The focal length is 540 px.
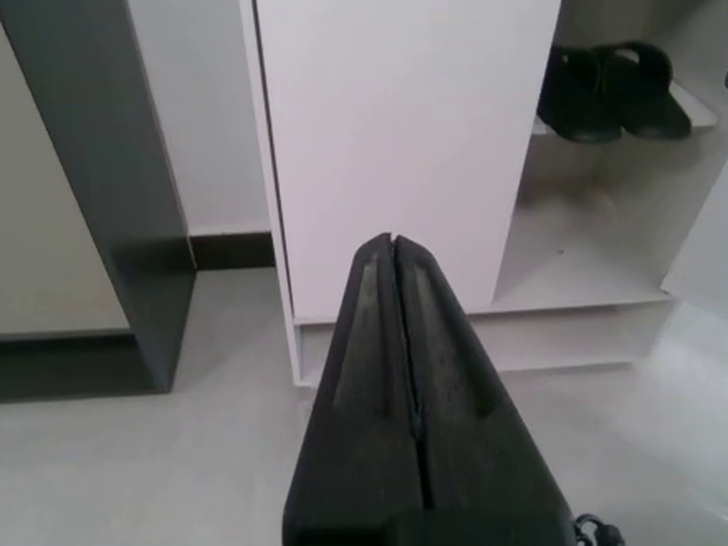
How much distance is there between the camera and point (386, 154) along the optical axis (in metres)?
0.523

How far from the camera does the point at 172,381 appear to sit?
748 millimetres

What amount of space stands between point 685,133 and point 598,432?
38.4 cm

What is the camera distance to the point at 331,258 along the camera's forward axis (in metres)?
0.602

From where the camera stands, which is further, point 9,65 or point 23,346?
point 23,346

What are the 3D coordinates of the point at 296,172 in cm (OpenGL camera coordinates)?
(-6.6, 9.8, -52.6)

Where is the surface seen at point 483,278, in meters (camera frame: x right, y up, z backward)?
(0.141, -0.007, -0.642)

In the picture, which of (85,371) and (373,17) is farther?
(85,371)

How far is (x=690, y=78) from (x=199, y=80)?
24.31 inches

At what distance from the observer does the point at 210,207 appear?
868 millimetres

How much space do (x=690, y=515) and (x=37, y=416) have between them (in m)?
0.834

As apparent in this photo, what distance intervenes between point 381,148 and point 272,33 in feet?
0.466

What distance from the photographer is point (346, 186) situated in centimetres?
54.1

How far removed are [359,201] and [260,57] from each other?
17.0 centimetres

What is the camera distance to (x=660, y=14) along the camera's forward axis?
695 mm

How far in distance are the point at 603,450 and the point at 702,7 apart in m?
0.540

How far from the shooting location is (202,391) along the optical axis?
74.2 cm

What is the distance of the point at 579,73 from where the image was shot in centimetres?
63.7

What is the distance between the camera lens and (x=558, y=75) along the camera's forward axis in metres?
0.635

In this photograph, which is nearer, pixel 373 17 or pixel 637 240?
pixel 373 17

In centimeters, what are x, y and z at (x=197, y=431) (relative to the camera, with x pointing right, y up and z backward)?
(-22.0, -20.8, -69.9)
